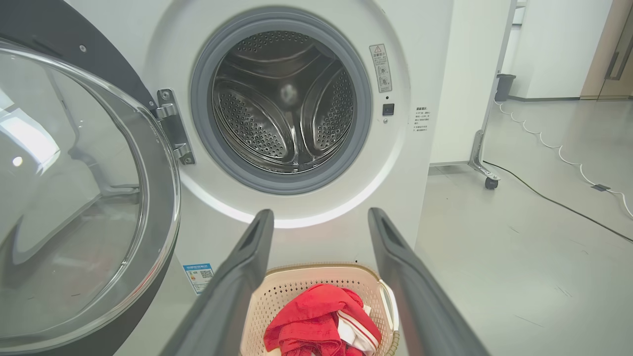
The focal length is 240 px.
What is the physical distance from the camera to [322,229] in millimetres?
530

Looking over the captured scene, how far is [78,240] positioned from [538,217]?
1219 millimetres

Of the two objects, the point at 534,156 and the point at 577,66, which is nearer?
the point at 534,156

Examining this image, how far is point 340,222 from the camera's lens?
527 millimetres

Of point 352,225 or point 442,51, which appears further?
point 352,225

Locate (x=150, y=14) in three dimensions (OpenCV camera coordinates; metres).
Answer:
(-0.240, -0.240, 0.331)

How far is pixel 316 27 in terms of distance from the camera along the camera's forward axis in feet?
1.204

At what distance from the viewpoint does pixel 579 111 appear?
2.087 metres

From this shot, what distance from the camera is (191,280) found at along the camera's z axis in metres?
0.572

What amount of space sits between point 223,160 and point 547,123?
2.428m

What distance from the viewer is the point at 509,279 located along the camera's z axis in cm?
62.6

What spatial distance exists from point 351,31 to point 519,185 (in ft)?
3.645

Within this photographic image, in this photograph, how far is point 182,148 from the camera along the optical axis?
0.425 metres

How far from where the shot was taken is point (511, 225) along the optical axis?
823 mm

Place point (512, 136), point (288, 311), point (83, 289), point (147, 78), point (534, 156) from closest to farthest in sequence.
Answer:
1. point (83, 289)
2. point (147, 78)
3. point (288, 311)
4. point (534, 156)
5. point (512, 136)

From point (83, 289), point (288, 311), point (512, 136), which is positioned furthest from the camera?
point (512, 136)

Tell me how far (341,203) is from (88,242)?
16.03 inches

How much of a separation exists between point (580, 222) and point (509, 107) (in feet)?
6.563

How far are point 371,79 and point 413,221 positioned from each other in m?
0.324

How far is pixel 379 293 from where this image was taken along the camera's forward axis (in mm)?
471

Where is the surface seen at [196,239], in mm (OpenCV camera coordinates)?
(-253, 128, 512)

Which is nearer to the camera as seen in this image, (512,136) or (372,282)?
(372,282)

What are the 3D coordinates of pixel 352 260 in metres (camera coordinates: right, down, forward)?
(0.089, 0.196, 0.584)
